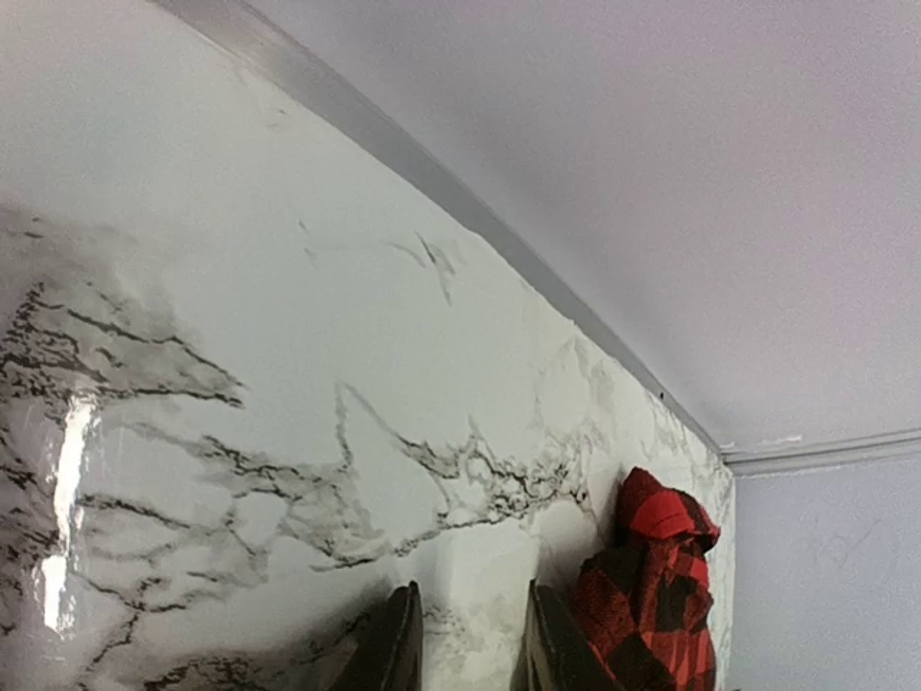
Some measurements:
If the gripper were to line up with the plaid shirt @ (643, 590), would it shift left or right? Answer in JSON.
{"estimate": "right"}
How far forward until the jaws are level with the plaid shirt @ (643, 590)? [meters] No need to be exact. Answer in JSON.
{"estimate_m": 0.04}
